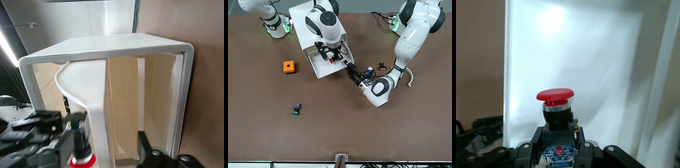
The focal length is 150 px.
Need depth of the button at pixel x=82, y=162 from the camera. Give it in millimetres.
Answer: 195
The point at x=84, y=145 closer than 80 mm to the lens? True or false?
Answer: False.
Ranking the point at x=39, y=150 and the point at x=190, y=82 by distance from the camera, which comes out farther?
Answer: point at x=190, y=82
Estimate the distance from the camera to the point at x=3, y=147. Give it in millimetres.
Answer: 181
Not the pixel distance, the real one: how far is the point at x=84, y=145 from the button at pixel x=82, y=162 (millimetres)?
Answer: 25
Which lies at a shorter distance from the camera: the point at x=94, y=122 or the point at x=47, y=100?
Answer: point at x=94, y=122
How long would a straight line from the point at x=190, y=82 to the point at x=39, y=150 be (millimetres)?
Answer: 267
